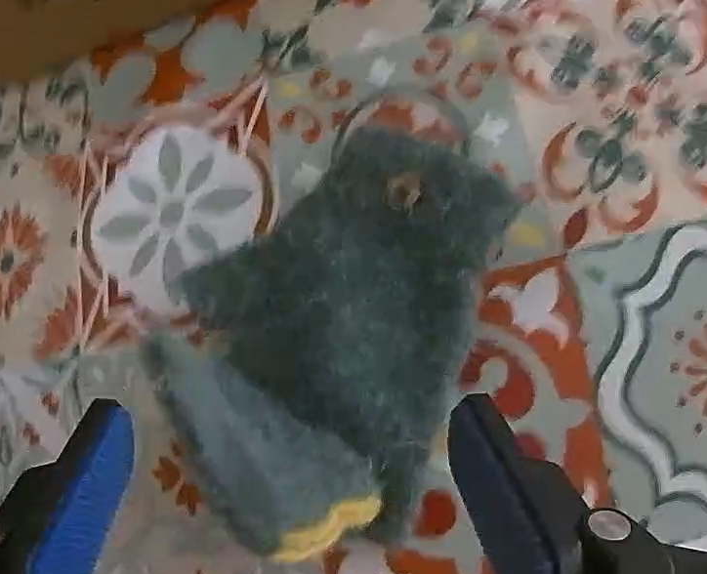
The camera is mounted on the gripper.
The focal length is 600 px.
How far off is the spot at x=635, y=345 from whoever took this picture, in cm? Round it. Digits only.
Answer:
18
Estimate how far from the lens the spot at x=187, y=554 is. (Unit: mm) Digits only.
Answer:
193
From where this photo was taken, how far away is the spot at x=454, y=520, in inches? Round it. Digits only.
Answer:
7
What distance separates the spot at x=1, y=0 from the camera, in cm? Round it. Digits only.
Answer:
21
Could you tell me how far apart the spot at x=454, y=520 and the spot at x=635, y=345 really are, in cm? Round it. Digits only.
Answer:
8
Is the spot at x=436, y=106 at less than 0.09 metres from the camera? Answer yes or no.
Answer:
no
